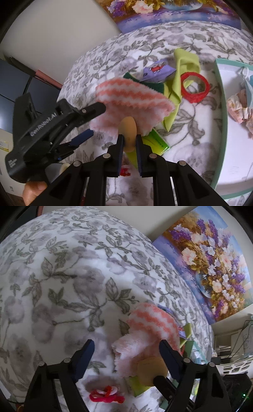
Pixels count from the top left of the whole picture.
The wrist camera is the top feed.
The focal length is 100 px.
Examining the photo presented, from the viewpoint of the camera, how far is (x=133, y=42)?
291 mm

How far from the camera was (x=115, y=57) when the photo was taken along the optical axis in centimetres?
30.9

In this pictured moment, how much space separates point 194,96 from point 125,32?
43.2 centimetres

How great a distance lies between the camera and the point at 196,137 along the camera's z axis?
123 mm

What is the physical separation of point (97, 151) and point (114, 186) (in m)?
0.097

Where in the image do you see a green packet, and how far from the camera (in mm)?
(158,142), 134 mm

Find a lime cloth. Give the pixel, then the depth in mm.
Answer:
(176, 83), 129 mm

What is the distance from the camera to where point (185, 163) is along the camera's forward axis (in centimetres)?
6.4

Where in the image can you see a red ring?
(195, 87)

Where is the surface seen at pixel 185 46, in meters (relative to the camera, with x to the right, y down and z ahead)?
(0.147, -0.166, 0.175)

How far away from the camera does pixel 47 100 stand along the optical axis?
1.026 metres

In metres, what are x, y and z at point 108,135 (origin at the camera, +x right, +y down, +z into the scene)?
(-0.046, 0.054, 0.216)

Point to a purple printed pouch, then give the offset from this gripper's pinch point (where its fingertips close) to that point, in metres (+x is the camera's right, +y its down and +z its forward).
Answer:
[158, 69], offset (0.048, -0.104, 0.014)

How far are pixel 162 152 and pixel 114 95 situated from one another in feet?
0.361

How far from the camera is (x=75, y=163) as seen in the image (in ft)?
0.211

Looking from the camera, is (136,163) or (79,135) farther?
(79,135)

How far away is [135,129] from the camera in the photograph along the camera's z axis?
0.405 feet

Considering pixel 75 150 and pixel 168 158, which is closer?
pixel 168 158

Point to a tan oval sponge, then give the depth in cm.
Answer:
(128,127), 12.1 cm

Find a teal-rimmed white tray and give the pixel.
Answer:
(223, 111)

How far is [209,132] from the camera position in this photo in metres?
0.113

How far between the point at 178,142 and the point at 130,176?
10.9 cm

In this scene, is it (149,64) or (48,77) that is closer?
(149,64)
